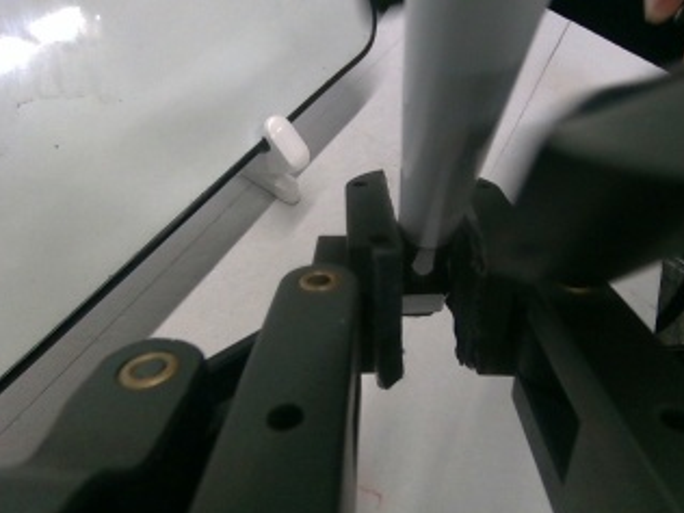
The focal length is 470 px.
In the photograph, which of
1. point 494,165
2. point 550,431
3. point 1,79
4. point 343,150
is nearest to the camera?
point 550,431

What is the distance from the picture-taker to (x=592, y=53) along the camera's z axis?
1.158 feet

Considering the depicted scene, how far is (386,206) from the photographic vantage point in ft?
0.32

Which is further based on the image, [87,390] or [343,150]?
[343,150]

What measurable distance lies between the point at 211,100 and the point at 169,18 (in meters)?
0.03

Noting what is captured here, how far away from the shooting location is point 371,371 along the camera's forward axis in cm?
9.0

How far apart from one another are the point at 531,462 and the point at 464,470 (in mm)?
28

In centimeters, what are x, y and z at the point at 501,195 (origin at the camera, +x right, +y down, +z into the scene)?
(3.3, -1.3, 9.5)

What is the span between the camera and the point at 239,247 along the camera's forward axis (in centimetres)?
19.5

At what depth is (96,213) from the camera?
14.2cm

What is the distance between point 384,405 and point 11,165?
0.441ft

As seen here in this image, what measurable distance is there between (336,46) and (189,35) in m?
0.08

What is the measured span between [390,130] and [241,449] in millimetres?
226

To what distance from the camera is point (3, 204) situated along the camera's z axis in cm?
12.7

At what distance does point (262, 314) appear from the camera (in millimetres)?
182

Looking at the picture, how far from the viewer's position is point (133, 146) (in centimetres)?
15.1

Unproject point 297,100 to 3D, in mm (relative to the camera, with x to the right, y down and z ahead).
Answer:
(-18, -66, 201)

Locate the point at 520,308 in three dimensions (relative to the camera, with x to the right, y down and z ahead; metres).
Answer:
(0.032, 0.009, 0.080)

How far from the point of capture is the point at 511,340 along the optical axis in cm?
8.5

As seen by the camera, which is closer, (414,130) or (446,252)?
(414,130)

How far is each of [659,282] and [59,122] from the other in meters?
0.28

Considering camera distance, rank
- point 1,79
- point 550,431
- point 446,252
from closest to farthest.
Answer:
point 550,431, point 446,252, point 1,79

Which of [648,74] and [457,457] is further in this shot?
[648,74]
